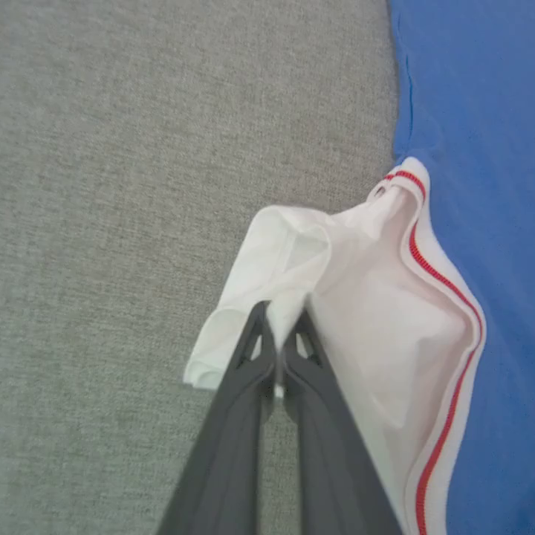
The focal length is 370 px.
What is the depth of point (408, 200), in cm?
15.0
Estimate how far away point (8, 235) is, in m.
0.114
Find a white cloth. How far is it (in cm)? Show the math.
Position in the image: (379, 329)
Opposite edges: (236, 259), (458, 362)
Span in pixels = √((458 - 236)² + (362 - 259)²) = 245 px
Physical span ≈ 9.3 cm
Depth = focal length · physical span / span in pixels = 370 · 9.3 / 245 = 14.0 cm
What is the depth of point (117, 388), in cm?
11.6
